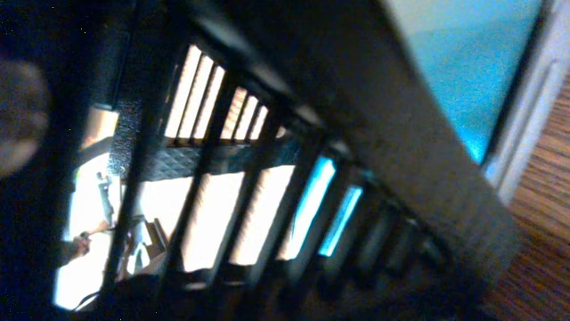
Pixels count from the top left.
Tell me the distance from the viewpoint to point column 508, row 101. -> 6.6 centimetres
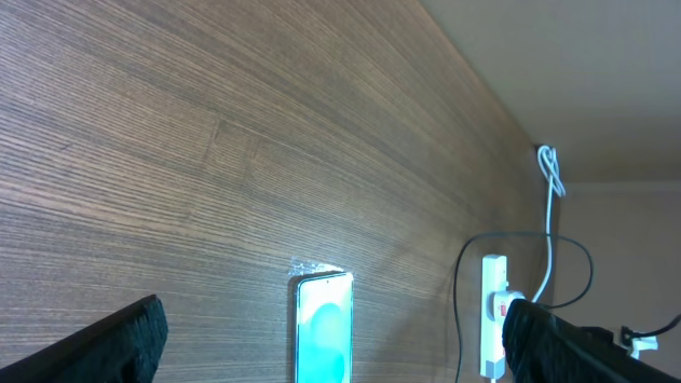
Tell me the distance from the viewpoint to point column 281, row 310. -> 31.4 centimetres
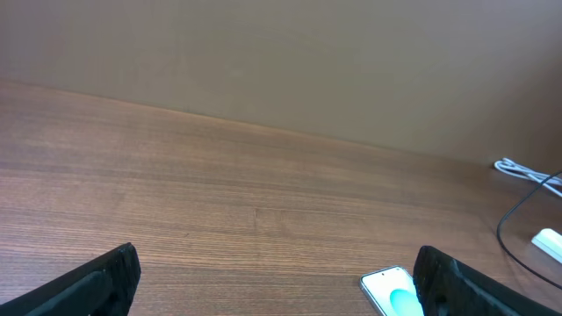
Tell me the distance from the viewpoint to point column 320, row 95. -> 61.8 centimetres
